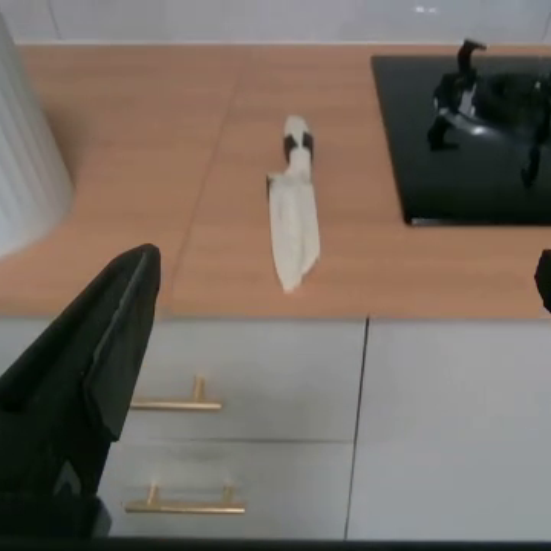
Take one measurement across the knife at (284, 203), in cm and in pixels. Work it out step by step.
True size ≈ 4.2 cm
Opposite edges: (268, 205), (314, 202)
Size in pixels = √((314 − 268)² + (205 − 202)²) = 46 px
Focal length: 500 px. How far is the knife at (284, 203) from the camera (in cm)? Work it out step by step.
Depth = focal length × true size ÷ size in pixels = 500 × 4.2 ÷ 46 = 45.7 cm
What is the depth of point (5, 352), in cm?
43.2
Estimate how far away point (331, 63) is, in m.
0.691
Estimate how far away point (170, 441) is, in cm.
56.0
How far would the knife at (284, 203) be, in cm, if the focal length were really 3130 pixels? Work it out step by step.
Depth = focal length × true size ÷ size in pixels = 3130 × 4.2 ÷ 46 = 285.8 cm
